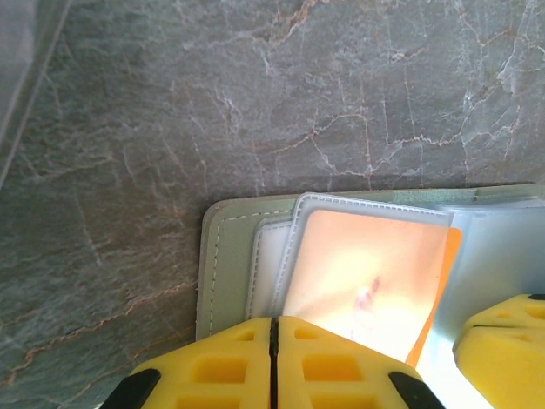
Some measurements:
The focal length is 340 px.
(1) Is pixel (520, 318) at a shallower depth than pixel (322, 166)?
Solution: No.
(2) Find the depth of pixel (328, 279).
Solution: Roughly 95 mm.
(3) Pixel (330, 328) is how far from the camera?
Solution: Roughly 100 mm.
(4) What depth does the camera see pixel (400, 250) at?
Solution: Roughly 101 mm.
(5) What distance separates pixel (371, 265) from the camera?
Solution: Roughly 99 mm.
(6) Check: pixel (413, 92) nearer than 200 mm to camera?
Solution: Yes.
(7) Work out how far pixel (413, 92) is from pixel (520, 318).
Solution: Roughly 84 mm.
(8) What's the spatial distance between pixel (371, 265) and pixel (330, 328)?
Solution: Roughly 22 mm.
